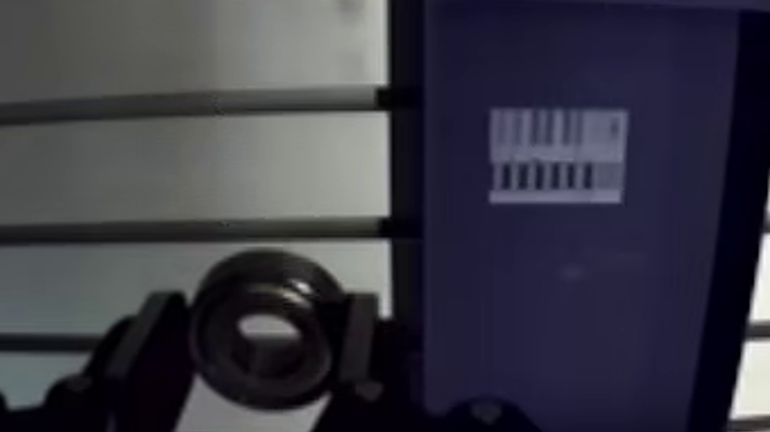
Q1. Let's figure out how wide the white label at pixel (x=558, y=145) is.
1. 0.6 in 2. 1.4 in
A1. 2. 1.4 in

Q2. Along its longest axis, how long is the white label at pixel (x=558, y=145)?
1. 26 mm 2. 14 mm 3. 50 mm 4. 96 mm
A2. 3. 50 mm

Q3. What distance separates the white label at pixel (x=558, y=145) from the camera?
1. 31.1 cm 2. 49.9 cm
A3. 1. 31.1 cm

